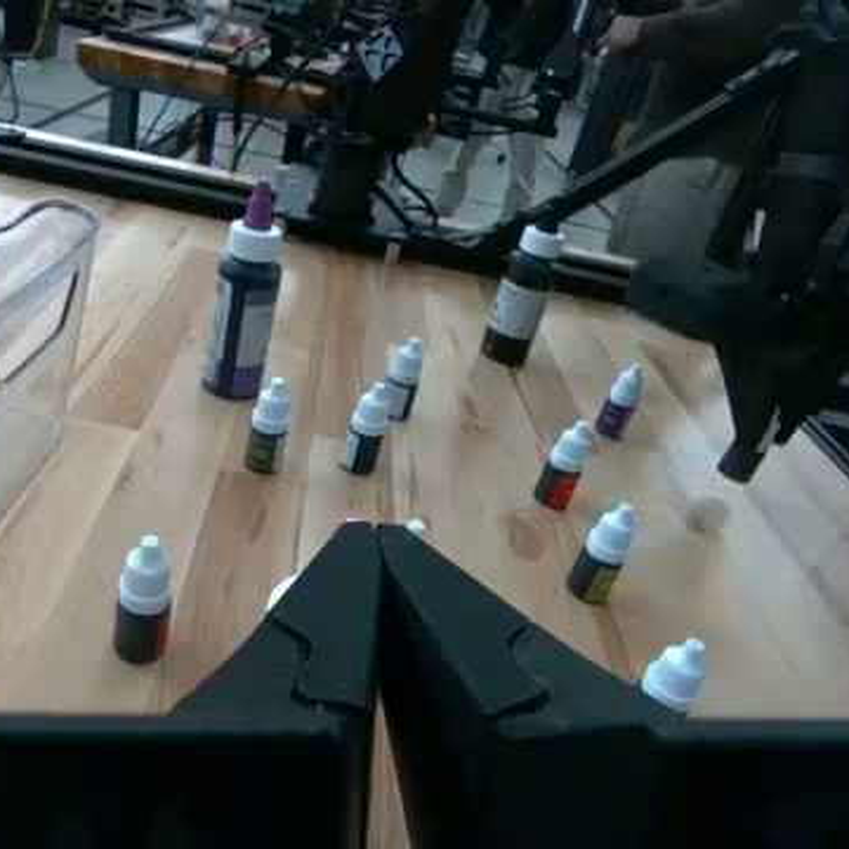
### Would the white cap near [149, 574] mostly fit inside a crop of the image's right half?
no

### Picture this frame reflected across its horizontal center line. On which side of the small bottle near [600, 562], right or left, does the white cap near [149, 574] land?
left

